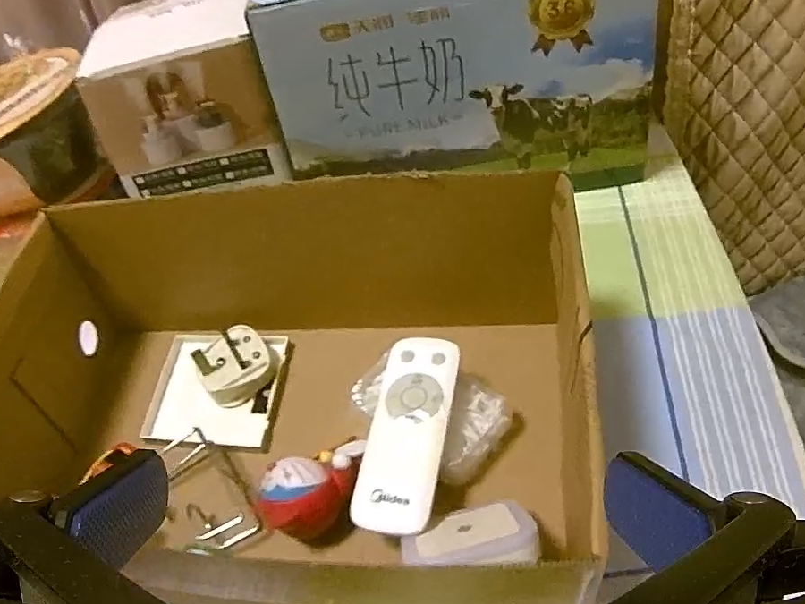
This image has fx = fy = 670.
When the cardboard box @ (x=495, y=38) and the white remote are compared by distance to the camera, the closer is the white remote.
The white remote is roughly 4.1 centimeters across.
